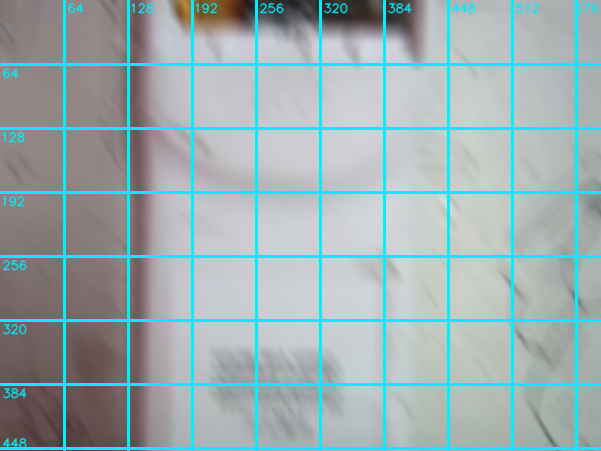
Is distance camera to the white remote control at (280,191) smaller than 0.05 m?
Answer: no
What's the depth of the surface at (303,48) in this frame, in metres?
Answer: 0.080 m
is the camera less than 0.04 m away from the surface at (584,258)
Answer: no
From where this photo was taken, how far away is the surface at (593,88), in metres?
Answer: 0.101 m
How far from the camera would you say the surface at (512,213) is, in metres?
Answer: 0.099 m
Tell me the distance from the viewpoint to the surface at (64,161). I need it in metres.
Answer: 0.094 m
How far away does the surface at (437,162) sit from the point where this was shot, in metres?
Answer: 0.099 m
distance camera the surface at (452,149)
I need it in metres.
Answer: 0.099 m
